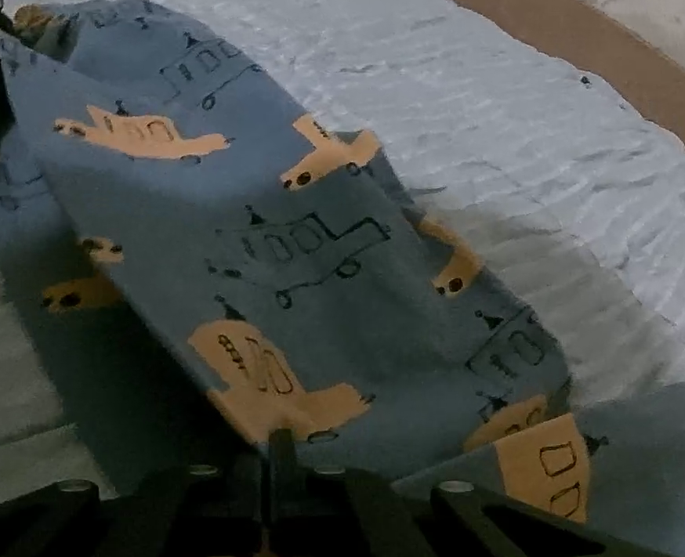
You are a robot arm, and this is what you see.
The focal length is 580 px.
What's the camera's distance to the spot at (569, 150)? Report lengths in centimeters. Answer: Roughly 45.7 cm.
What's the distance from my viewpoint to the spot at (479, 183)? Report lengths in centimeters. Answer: Looks like 37.8 cm.
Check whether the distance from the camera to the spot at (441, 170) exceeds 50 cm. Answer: No.
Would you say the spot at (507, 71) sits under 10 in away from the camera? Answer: No.
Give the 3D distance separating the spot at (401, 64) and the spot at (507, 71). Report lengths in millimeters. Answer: That's roughly 128 mm.
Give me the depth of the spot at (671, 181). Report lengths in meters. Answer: About 0.475 m from the camera.
